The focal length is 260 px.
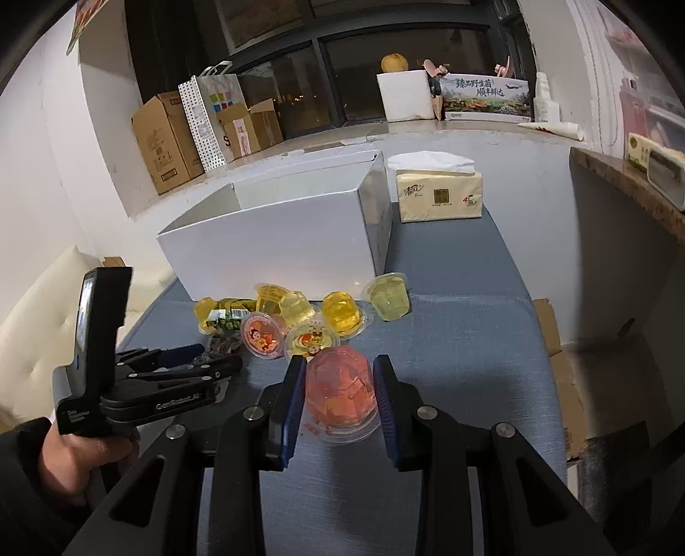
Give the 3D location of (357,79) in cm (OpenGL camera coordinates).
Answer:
(7.7, 85.5, -77.8)

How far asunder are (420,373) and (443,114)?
76.9cm

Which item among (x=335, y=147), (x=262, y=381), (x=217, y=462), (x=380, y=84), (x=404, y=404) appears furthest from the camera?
(x=380, y=84)

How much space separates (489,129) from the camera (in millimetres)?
402

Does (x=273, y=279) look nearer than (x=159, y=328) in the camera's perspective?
Yes

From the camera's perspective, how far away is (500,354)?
18.8cm

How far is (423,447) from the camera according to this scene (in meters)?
0.06

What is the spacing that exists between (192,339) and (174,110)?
0.91m

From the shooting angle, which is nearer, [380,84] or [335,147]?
[335,147]

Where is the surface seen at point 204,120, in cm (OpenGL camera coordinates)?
(-48.2, 63.4, -70.8)

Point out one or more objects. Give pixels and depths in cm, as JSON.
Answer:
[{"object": "pink jelly cup", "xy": [340, 395], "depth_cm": 11.0}, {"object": "box", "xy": [278, 243], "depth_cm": 25.2}]

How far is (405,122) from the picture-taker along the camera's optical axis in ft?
2.25

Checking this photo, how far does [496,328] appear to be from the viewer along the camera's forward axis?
0.684ft

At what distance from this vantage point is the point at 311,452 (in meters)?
0.17

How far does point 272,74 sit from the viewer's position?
2.637 feet

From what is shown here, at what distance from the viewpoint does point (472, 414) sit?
0.16m

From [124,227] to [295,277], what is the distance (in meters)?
0.99

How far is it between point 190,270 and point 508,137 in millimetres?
620
